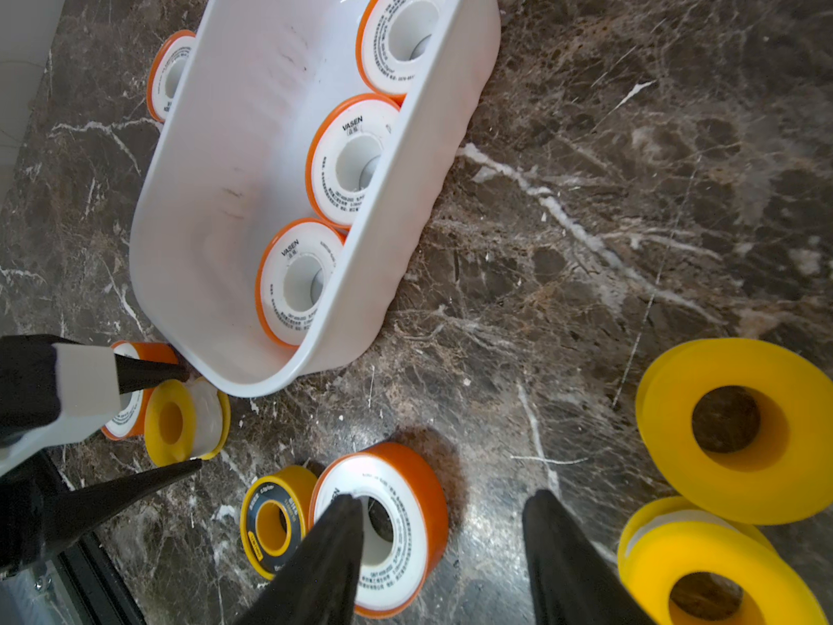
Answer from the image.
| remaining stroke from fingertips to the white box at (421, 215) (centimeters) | 12.6 |
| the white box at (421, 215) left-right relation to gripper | left |
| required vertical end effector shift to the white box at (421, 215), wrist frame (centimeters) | up 4.6 |
